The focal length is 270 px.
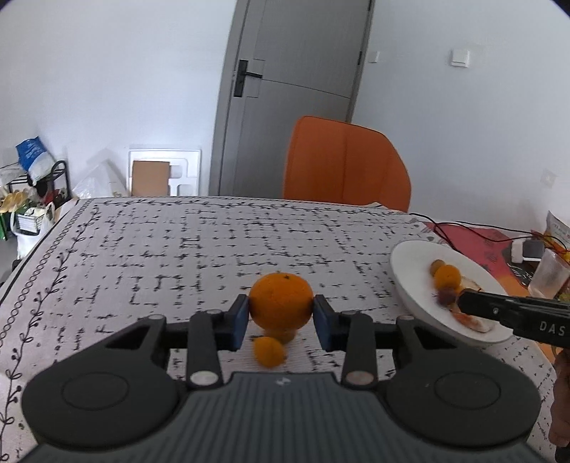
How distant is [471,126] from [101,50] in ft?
6.41

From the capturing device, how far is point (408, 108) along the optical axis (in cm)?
113.4

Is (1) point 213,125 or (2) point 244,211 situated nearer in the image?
(2) point 244,211

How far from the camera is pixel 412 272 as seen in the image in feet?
1.07

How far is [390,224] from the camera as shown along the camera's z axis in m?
0.48

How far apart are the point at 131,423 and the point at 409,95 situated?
1.49 metres

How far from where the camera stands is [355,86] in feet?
4.98

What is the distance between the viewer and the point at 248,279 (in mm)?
277

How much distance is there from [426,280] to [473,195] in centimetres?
76.5

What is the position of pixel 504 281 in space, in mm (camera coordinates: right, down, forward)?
(451, 89, 394)

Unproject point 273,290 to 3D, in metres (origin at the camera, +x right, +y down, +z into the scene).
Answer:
(-0.005, 0.027, 0.135)

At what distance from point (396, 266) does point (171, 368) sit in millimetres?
265

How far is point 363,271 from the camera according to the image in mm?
333

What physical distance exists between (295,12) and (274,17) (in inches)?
5.74

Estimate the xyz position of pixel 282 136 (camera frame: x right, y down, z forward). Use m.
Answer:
(-0.004, -0.643, 1.597)

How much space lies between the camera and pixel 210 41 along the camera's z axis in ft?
3.86

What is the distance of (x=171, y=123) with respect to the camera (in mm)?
1378

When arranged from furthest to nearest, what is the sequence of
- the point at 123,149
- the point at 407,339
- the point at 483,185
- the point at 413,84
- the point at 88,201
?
the point at 123,149, the point at 413,84, the point at 483,185, the point at 88,201, the point at 407,339

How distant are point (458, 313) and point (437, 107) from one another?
1085 mm

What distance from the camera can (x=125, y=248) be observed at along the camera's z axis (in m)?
0.28

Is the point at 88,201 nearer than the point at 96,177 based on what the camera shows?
Yes

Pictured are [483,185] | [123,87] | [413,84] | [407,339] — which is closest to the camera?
[407,339]
